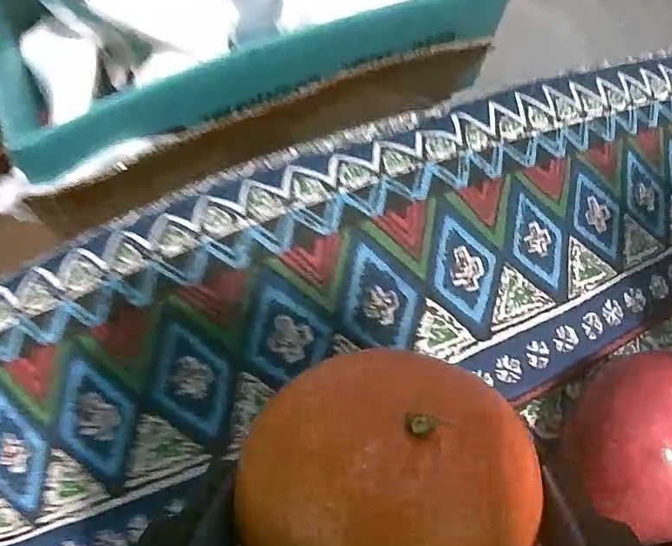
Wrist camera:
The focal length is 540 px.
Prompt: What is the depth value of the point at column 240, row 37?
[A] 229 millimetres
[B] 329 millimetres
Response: [B]

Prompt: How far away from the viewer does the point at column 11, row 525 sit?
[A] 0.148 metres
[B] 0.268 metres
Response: [A]

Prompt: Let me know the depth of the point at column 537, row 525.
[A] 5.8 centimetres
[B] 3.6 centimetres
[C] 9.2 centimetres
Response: [C]

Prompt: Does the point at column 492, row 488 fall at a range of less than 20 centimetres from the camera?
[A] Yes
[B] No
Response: [A]

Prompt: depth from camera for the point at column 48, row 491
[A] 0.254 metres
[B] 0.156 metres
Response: [B]

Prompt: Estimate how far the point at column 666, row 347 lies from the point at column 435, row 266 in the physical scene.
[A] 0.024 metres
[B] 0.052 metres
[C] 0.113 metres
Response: [C]

